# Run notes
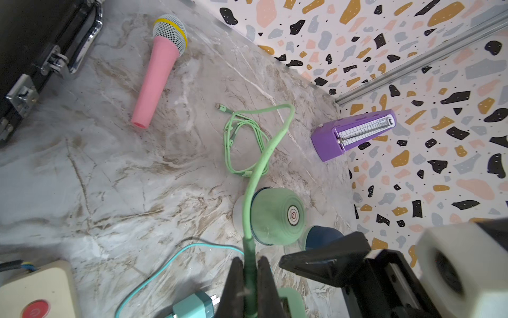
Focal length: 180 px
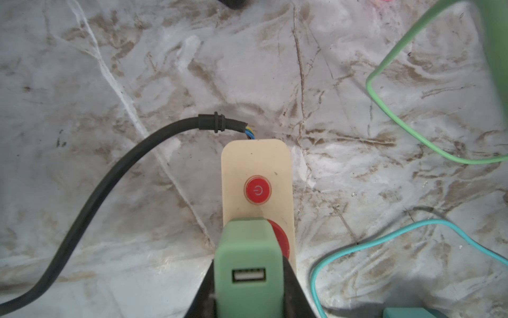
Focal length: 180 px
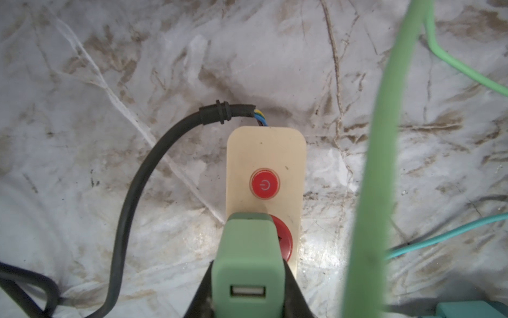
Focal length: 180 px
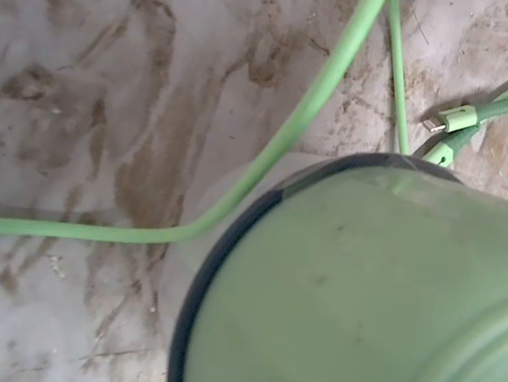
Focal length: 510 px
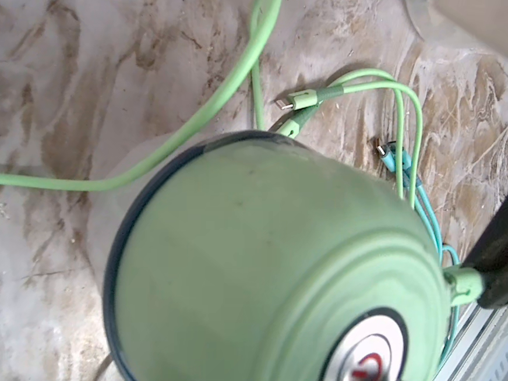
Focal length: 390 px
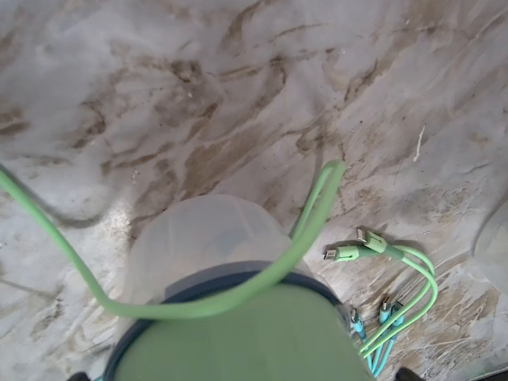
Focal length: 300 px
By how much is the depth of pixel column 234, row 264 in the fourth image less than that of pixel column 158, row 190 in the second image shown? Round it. 3 cm
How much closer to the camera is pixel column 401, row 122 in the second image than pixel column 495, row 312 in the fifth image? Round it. 25 cm
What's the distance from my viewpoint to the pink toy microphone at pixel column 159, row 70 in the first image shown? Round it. Roughly 26 cm
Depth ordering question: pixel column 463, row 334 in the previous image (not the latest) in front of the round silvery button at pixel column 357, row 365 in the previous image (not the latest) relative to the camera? No
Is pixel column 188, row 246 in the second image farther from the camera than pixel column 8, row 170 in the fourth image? No
